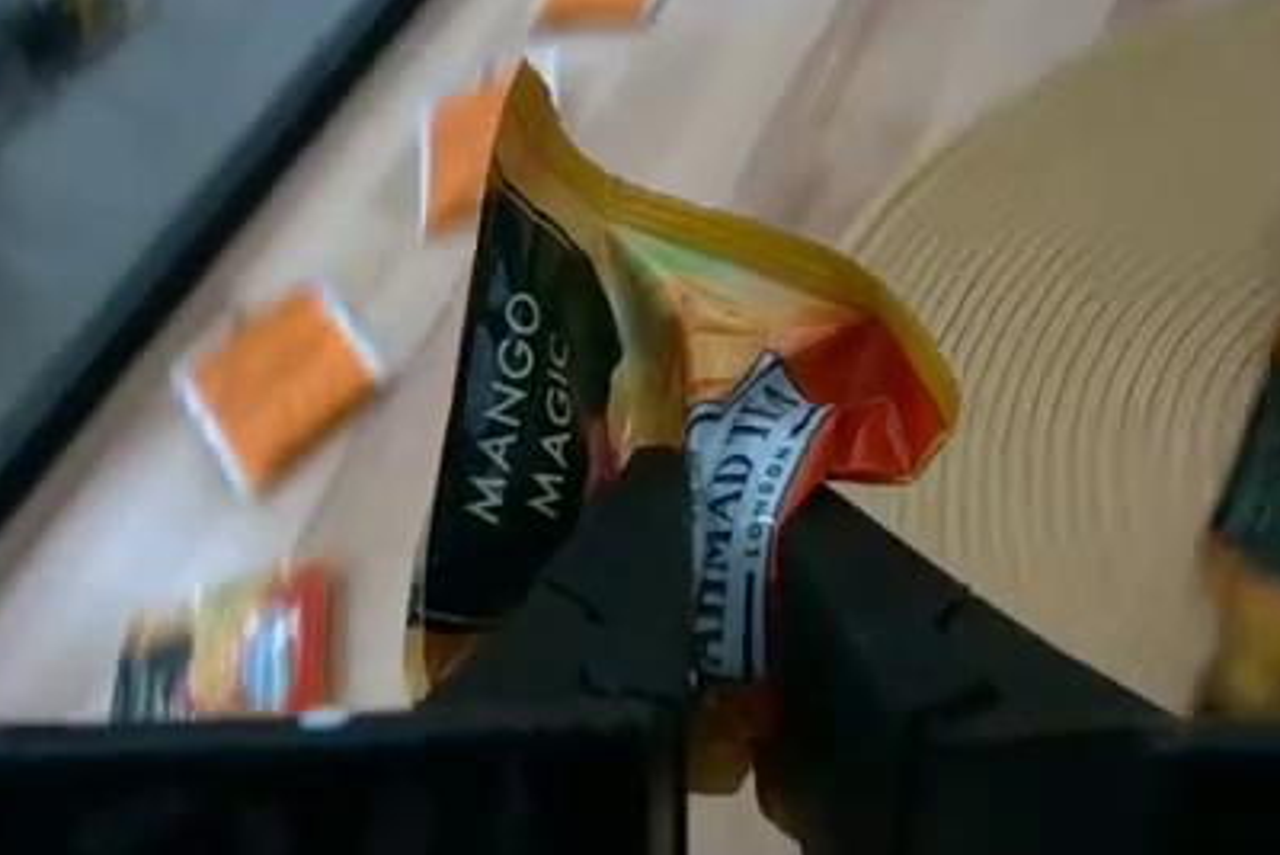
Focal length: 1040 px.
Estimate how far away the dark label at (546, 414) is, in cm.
10.2
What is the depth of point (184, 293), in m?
0.432
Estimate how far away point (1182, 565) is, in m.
0.235
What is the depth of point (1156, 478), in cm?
24.9
